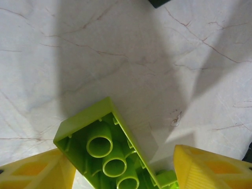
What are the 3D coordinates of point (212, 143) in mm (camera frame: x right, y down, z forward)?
(69, 38, 119)

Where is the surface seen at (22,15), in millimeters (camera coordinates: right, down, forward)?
(-48, -37, 72)

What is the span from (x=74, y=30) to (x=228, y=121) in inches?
4.79

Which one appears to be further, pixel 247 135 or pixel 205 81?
pixel 247 135

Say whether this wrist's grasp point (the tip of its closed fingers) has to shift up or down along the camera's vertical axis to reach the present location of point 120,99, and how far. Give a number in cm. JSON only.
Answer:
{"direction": "up", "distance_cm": 3.2}

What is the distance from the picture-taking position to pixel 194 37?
0.090m

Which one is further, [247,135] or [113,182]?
[247,135]

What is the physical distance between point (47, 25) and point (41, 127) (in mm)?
57

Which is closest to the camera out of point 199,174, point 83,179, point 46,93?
point 199,174

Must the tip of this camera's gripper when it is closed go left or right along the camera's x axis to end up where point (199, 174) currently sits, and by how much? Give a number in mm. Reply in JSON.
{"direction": "right", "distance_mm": 30}

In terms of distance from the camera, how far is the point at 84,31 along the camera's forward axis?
7.9 cm

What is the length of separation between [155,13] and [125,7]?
0.053 feet

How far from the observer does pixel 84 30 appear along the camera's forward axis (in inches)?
3.11

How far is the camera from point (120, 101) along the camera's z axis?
94 mm

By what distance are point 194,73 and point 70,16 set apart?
77 millimetres

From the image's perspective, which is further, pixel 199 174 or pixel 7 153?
pixel 7 153

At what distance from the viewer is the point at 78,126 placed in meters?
0.075

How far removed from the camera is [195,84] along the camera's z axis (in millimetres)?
100

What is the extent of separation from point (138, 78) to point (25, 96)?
6.4 cm

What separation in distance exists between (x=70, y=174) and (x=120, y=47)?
7.4cm

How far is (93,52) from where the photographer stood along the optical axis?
8.3 centimetres

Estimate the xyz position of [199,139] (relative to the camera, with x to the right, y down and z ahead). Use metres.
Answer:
(0.057, 0.033, 0.115)

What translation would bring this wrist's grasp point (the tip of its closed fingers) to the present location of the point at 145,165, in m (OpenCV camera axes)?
(0.012, 0.006, -0.003)

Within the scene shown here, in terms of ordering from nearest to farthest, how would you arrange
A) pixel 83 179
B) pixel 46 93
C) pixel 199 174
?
pixel 199 174 < pixel 46 93 < pixel 83 179

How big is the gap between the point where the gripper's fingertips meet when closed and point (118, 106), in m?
0.029

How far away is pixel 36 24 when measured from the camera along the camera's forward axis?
0.244 feet

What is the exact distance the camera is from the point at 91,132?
0.273 feet
